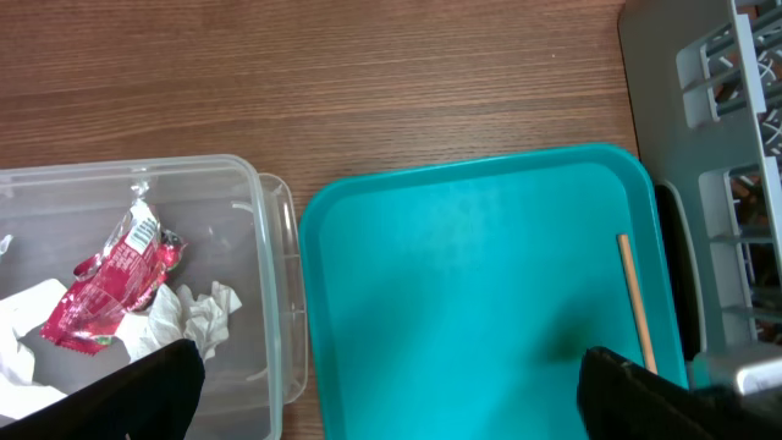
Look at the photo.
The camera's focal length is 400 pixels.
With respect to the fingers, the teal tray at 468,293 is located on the right.
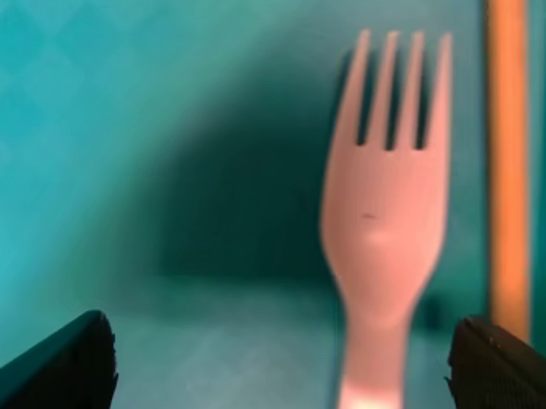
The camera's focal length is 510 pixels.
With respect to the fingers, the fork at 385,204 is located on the right.
